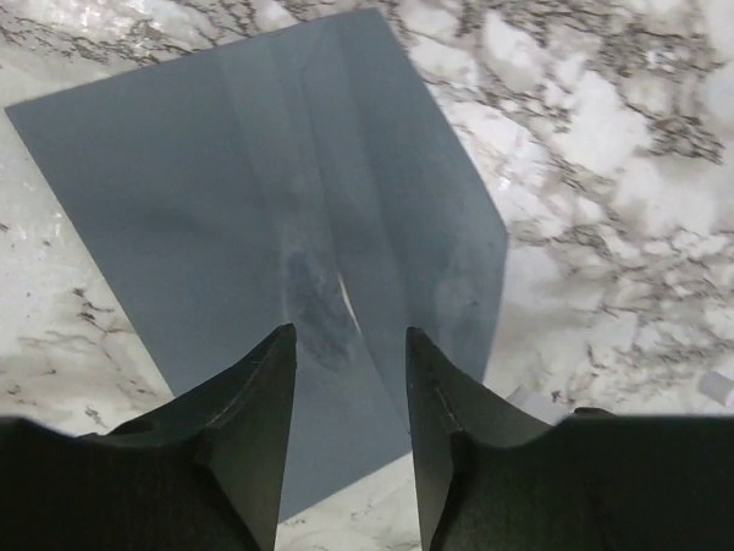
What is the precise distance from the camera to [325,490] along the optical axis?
25.7 centimetres

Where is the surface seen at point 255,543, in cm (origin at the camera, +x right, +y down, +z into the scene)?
(-2.2, 5.3, 9.3)

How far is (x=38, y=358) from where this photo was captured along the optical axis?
0.592 ft

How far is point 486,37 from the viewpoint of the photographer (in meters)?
0.199

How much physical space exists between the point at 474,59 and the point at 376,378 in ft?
0.503

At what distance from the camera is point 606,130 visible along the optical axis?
240 mm

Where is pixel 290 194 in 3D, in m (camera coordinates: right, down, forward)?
(-0.031, -0.032, 0.191)

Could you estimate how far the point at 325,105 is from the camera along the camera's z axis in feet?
0.605

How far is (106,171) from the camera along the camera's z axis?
6.53 inches

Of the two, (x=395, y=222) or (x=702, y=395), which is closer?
(x=395, y=222)

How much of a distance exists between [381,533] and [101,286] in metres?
0.216

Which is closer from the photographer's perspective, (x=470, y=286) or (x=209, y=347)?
(x=209, y=347)

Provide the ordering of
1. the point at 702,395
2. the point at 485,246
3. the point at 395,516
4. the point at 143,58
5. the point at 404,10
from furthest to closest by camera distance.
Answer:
the point at 702,395
the point at 395,516
the point at 485,246
the point at 404,10
the point at 143,58

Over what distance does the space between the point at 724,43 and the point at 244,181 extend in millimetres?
259

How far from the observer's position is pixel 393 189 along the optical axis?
0.207m

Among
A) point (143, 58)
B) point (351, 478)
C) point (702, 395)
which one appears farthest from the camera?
point (702, 395)

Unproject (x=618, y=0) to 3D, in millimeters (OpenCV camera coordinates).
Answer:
(115, -126, 216)

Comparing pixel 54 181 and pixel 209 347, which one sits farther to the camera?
pixel 209 347

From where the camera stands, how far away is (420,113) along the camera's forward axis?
200mm

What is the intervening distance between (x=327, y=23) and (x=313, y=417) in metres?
0.173

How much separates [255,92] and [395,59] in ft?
0.186

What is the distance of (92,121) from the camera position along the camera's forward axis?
15.9 centimetres

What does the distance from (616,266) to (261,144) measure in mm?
215
